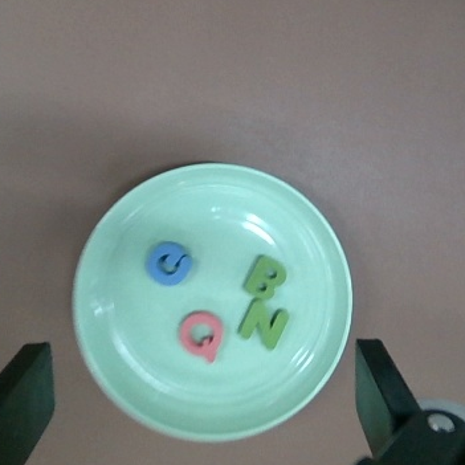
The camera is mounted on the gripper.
the green plate physical width	202mm
required jaw opening for the pink Q-shaped letter	33mm
distance between the pink Q-shaped letter at pixel [206, 349] and the green plate at pixel [248, 229]	95mm
